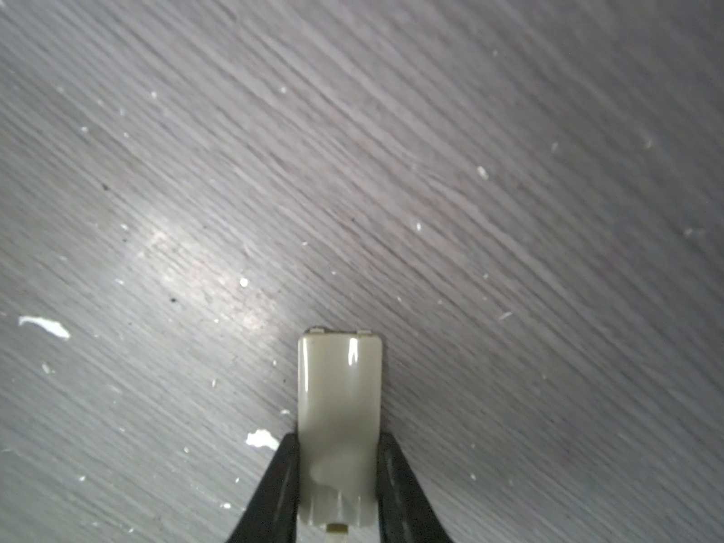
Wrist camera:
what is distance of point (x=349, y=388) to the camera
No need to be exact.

About 3 inches from the camera.

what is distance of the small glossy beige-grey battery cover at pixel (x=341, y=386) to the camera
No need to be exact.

About 3 inches from the camera.

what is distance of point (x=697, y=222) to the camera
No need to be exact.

About 3 inches from the camera.

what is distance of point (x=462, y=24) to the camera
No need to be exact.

About 3 inches from the camera.

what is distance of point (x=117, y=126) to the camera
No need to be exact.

About 3 inches from the camera.

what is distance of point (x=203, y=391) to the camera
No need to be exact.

About 4 inches from the camera.

